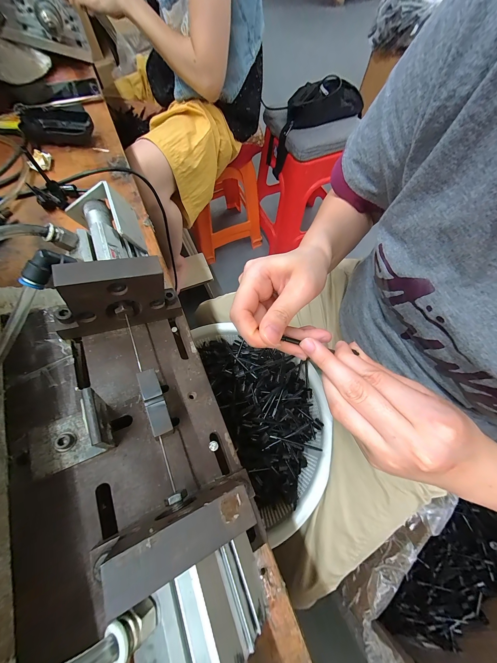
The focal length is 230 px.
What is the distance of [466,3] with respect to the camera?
0.138 metres

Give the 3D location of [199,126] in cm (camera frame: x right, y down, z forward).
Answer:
(-12.3, -52.0, 58.5)

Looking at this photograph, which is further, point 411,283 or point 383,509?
point 383,509

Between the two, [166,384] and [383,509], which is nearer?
[166,384]

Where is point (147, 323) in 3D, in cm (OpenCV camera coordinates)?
(-10.2, -0.8, 23.4)

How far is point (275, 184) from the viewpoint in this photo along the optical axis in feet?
3.948

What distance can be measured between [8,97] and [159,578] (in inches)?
33.98

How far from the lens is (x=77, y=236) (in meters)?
0.193

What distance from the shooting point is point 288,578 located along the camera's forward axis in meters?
0.329

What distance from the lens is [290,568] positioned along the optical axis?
329 millimetres

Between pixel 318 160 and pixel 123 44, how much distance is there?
1376 mm

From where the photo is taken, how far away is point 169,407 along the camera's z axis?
7.97 inches

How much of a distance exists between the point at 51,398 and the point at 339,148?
104.5 cm

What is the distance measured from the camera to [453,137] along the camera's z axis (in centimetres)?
15.9

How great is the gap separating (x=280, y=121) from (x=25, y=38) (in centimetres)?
70.5

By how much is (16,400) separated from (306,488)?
386 millimetres

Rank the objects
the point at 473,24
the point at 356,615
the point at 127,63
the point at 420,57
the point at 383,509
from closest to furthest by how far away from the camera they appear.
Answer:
the point at 473,24 → the point at 420,57 → the point at 383,509 → the point at 356,615 → the point at 127,63

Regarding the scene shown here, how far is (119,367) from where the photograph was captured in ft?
0.673

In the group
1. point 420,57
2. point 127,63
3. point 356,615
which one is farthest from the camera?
point 127,63

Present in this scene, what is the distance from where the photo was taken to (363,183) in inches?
10.31

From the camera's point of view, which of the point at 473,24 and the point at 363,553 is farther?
the point at 363,553

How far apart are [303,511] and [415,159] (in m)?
0.442

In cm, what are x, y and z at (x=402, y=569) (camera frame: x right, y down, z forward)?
(25.3, 38.9, 37.8)
